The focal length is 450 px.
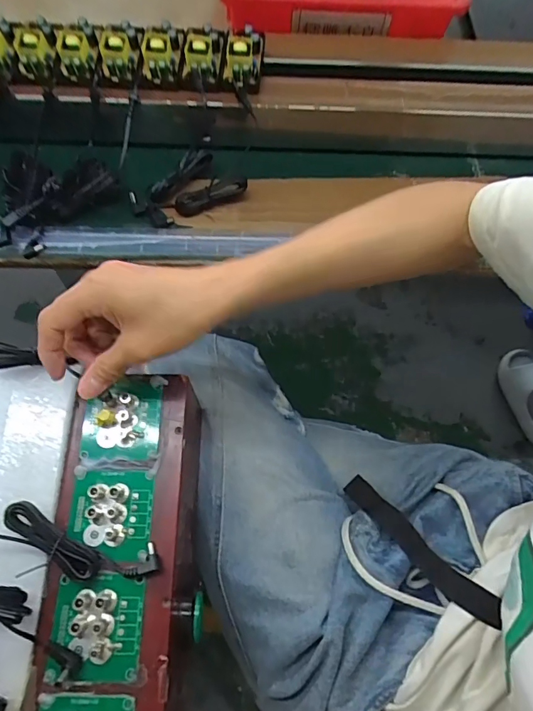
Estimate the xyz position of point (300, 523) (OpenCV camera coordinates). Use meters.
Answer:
(0.034, 0.167, 0.450)

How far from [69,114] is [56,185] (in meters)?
0.105

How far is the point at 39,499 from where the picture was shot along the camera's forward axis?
0.347 meters

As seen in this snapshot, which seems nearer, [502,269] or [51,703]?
[51,703]

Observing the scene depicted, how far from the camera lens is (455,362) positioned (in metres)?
1.253

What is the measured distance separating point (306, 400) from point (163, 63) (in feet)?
2.827

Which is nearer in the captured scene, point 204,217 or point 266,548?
point 266,548

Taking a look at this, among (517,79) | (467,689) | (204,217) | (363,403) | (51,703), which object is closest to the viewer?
(51,703)

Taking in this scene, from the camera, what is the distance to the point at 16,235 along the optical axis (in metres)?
0.470

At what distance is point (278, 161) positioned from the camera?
0.547 meters

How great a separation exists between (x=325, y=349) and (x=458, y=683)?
3.063ft

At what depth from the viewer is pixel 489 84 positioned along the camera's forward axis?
20.60 inches

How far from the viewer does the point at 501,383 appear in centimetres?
121.1

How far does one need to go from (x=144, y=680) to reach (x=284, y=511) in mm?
186

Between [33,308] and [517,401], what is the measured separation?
1.315 meters

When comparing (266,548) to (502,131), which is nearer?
(266,548)

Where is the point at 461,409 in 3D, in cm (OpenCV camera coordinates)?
(50.8, 14.1, 118.2)

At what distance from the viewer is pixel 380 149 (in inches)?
20.88

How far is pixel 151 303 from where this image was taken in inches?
12.52

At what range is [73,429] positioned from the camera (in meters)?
0.374

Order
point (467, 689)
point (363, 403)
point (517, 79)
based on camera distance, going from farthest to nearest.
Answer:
point (363, 403)
point (517, 79)
point (467, 689)

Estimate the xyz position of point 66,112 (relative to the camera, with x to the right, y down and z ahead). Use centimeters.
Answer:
(-22.1, -26.8, 50.1)

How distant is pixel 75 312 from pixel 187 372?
195 millimetres
